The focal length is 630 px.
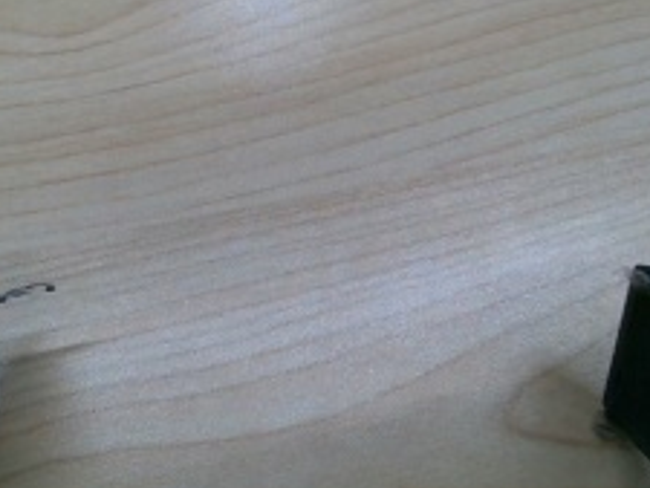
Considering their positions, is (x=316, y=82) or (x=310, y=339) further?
(x=316, y=82)

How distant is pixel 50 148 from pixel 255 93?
0.04 m

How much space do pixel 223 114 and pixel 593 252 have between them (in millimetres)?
70

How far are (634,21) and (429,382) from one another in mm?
91

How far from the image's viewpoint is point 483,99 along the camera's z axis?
0.418 ft

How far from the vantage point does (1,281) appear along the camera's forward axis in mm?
98

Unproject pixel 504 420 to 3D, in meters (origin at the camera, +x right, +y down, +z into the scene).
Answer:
(0.027, 0.027, 0.099)

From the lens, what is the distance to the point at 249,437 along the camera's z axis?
0.09 metres

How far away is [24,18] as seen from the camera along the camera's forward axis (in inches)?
4.85

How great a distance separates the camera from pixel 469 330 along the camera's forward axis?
10.5 centimetres

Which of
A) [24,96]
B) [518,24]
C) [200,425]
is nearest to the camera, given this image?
[200,425]

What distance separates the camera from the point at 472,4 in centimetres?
13.8

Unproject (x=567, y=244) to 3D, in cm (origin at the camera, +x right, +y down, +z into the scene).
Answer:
(4.1, 0.0, 11.5)

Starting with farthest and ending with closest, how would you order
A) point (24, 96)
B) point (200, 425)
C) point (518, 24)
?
point (518, 24)
point (24, 96)
point (200, 425)

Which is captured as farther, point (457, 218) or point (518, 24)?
point (518, 24)

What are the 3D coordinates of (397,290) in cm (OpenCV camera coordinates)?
(1.2, 0.8, 10.7)

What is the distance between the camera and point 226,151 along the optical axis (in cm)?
11.5

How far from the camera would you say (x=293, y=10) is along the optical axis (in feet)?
0.43

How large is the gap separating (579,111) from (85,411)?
10.6 centimetres

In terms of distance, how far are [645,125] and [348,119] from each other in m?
0.06

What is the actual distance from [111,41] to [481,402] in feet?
0.32

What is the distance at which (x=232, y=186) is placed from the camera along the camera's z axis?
0.367 ft
